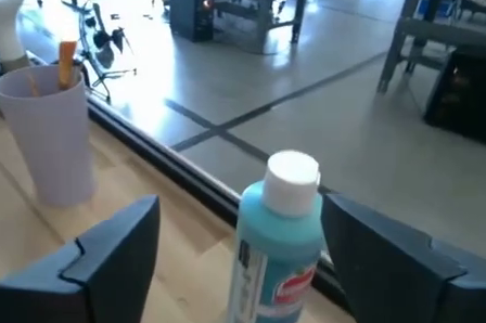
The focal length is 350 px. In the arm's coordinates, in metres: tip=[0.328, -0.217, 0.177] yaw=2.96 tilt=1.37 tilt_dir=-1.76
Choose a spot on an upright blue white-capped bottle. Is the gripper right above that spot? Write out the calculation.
Upright blue white-capped bottle: pixel (278, 253)
Spot straight below the gripper: below the picture
Gap right in the picture ~ 0.023 m
Gap up in the picture ~ 0.042 m
Picture right, in the arm's axes = (cos(yaw), sin(yaw)) = (cos(2.96), sin(2.96)) = (-0.984, 0.181)
Picture up, in the arm's axes = (-sin(yaw), cos(yaw)) = (-0.181, -0.984)
Move = gap right * picture right + gap up * picture up = 0.023 * (-0.984, 0.181) + 0.042 * (-0.181, -0.984) = (-0.030, -0.037) m
New position = tip + move = (0.328, -0.217) + (-0.030, -0.037) = (0.298, -0.254) m
Distance to move = sqrt((-0.030)**2 + (-0.037)**2) = 0.048 m
Lined up (within 0.02 m)? 0.048 >= 0.02, so no
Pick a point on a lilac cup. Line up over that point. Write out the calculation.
Lilac cup: pixel (49, 138)
Spot straight below the gripper: below the picture
Gap right in the picture ~ -0.159 m
Gap up in the picture ~ 0.192 m
Picture right, in the arm's axes = (cos(yaw), sin(yaw)) = (cos(2.96), sin(2.96)) = (-0.984, 0.181)
Picture up, in the arm's axes = (-sin(yaw), cos(yaw)) = (-0.181, -0.984)
Move = gap right * picture right + gap up * picture up = -0.159 * (-0.984, 0.181) + 0.192 * (-0.181, -0.984) = (0.122, -0.218) m
New position = tip + move = (0.328, -0.217) + (0.122, -0.218) = (0.450, -0.435) m
Distance to move = sqrt(0.122**2 + (-0.218)**2) = 0.250 m
Lined up to begin with (within 0.02 m)? 0.250 >= 0.02, so no
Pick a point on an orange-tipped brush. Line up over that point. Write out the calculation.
Orange-tipped brush: pixel (66, 63)
Spot straight below the gripper: below the picture
Gap right in the picture ~ -0.136 m
Gap up in the picture ~ 0.210 m
Picture right, in the arm's axes = (cos(yaw), sin(yaw)) = (cos(2.96), sin(2.96)) = (-0.984, 0.181)
Picture up, in the arm's axes = (-sin(yaw), cos(yaw)) = (-0.181, -0.984)
Move = gap right * picture right + gap up * picture up = -0.136 * (-0.984, 0.181) + 0.210 * (-0.181, -0.984) = (0.096, -0.231) m
New position = tip + move = (0.328, -0.217) + (0.096, -0.231) = (0.424, -0.448) m
Distance to move = sqrt(0.096**2 + (-0.231)**2) = 0.250 m
Lined up to begin with (within 0.02 m)? 0.250 >= 0.02, so no
